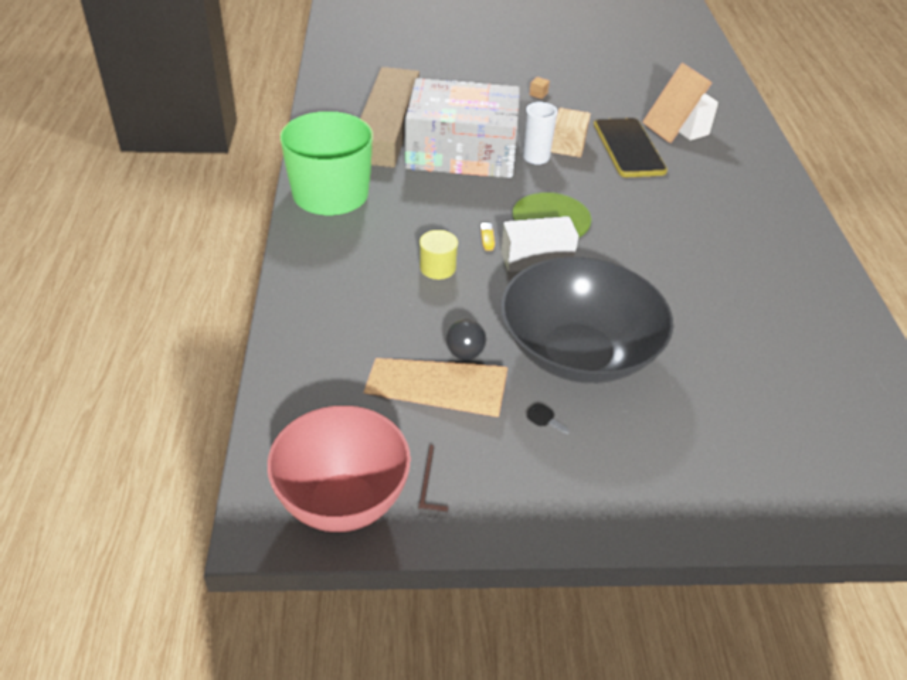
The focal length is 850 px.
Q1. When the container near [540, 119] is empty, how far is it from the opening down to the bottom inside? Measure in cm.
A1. 6.5

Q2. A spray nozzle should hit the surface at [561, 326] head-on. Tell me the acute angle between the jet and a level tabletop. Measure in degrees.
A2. 85

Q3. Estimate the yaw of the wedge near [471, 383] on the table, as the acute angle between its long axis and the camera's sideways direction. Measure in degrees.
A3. 11

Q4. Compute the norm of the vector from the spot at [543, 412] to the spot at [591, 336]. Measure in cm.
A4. 12.7

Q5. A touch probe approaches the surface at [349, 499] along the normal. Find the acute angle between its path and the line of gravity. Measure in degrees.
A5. 0

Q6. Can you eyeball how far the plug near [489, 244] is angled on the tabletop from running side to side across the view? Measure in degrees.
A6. 87

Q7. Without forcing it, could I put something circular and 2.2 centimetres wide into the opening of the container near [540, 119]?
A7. Yes.

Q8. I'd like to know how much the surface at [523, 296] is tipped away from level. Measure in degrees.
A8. 59

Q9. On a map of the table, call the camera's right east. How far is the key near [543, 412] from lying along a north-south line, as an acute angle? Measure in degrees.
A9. 52

